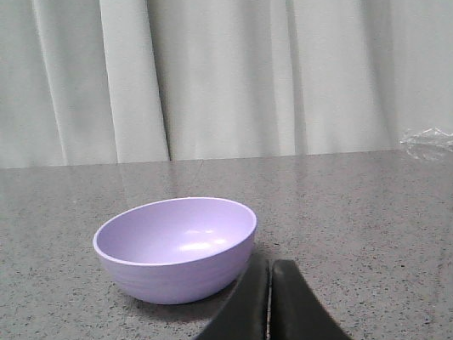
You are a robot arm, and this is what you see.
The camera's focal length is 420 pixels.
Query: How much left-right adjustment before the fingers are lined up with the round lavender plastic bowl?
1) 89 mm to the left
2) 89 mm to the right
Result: 1) 89 mm to the left
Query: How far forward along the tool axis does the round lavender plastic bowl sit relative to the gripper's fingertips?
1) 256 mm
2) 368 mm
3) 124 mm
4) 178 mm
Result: 1) 256 mm
